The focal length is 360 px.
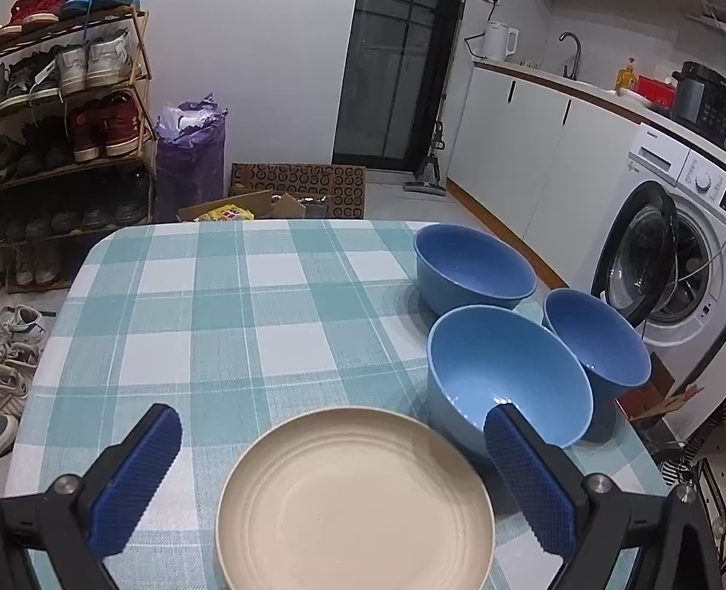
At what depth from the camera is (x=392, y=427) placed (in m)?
0.287

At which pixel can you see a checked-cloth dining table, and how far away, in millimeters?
(218, 322), 390 millimeters

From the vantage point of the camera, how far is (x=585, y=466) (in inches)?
12.31

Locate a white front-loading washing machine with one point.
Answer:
(690, 251)

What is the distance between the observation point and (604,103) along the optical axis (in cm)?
105.1

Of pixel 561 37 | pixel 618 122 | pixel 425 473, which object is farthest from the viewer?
pixel 561 37

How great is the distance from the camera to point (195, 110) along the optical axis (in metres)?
0.875

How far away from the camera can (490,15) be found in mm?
1557

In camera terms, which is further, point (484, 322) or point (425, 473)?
point (484, 322)

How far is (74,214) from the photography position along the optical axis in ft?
2.728

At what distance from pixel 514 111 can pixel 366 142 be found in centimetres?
85.7

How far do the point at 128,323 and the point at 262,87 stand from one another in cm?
98.7

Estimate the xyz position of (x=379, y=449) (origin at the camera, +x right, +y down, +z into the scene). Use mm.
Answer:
(15, 130, 287)

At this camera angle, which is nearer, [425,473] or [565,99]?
[425,473]

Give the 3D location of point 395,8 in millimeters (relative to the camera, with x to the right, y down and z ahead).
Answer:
(210, -1514, 1476)

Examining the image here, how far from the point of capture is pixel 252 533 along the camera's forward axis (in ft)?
0.694

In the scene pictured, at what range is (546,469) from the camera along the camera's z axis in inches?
2.95

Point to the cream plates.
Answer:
(357,531)

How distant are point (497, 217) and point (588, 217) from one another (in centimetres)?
60.5

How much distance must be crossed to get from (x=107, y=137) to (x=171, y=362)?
810 millimetres
